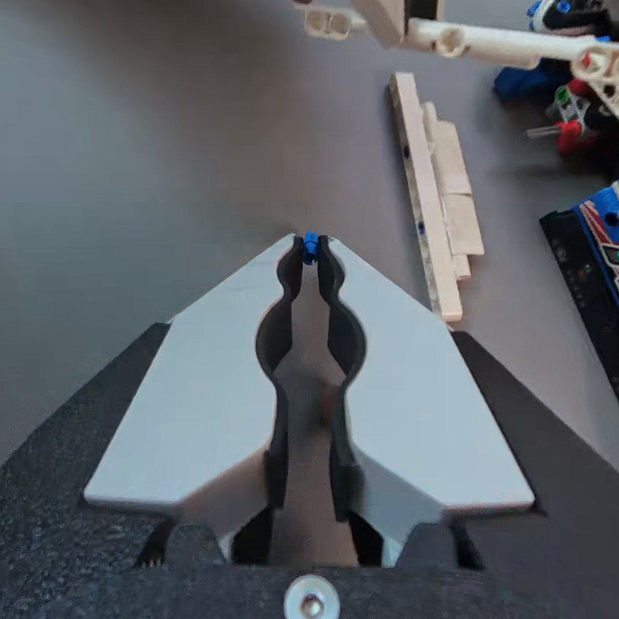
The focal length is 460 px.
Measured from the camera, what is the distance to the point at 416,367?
0.283ft

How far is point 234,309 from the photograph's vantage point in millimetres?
101

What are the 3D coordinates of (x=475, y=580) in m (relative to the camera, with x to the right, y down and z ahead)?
(0.019, 0.030, 0.054)

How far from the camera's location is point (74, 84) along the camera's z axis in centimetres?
16.2

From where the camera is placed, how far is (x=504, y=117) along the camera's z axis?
19.4 centimetres

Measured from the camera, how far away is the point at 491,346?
0.170 metres

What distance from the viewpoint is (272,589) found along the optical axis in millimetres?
53

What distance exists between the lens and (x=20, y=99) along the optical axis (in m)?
0.157

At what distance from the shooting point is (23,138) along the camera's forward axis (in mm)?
154

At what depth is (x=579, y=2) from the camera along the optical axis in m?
0.168

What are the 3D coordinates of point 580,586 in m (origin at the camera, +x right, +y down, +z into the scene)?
(0.032, 0.032, 0.057)
